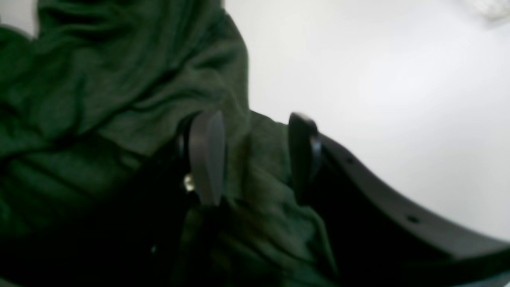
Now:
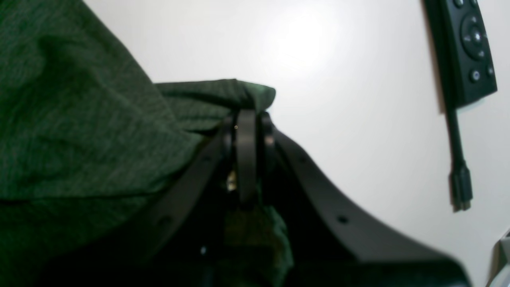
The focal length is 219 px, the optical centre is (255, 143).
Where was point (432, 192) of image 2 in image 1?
out of view
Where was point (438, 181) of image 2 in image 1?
out of view
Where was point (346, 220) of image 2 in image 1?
on the gripper
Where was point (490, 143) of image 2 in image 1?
out of view
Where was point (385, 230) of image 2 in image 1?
on the gripper
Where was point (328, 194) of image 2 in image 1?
on the gripper
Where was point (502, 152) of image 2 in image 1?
out of view
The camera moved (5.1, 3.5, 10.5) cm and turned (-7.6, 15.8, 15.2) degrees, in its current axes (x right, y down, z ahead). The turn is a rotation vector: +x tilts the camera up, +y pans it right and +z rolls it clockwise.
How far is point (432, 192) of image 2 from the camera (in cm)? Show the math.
Match in image 1: out of view, so can't triangulate
Estimated depth ~ 16.3 cm
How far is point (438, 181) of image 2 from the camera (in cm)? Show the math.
Match in image 1: out of view, so can't triangulate
Estimated depth ~ 16.3 cm
